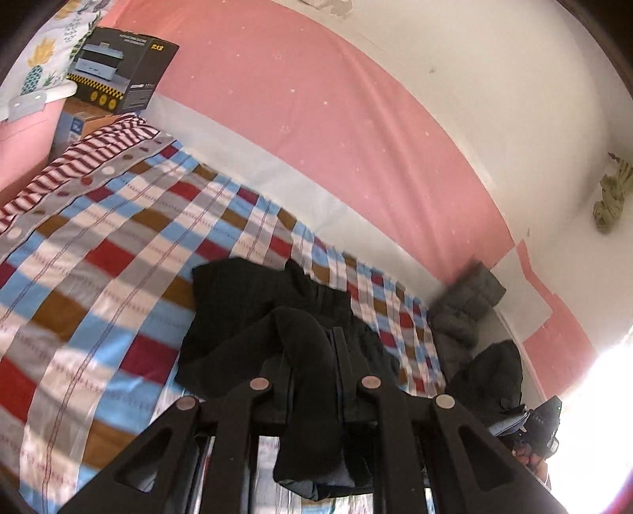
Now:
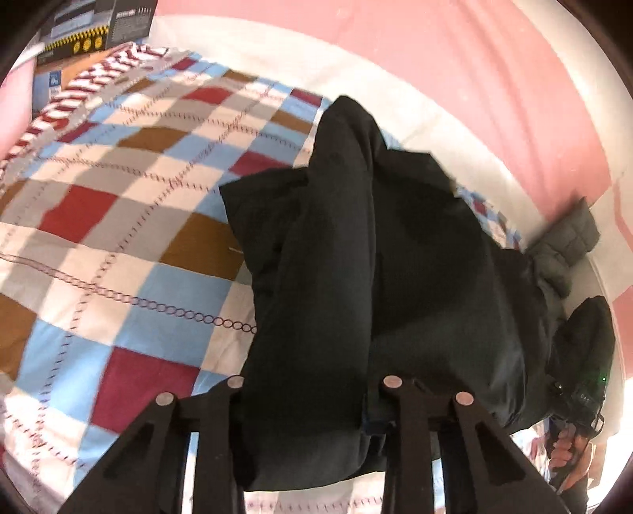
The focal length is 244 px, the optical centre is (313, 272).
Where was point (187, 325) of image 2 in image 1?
[174, 329]
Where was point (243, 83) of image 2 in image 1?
[207, 181]
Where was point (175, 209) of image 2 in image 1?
[167, 271]
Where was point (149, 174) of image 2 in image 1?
[151, 246]
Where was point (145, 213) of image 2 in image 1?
[151, 270]
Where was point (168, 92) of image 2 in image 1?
[159, 181]
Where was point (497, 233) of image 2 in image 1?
[393, 300]
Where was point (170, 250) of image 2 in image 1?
[166, 293]
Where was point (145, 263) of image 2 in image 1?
[153, 296]
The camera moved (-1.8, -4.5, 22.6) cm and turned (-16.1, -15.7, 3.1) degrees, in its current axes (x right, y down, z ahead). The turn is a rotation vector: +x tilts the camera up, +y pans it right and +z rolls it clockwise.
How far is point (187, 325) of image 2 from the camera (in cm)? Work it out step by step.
Same point in image 1: (174, 329)
Lens distortion: too large to triangulate
Depth by eye ≈ 17.1 cm
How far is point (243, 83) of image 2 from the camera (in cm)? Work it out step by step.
Same point in image 1: (207, 181)
Lens distortion: too large to triangulate
Depth by eye ≈ 36.9 cm
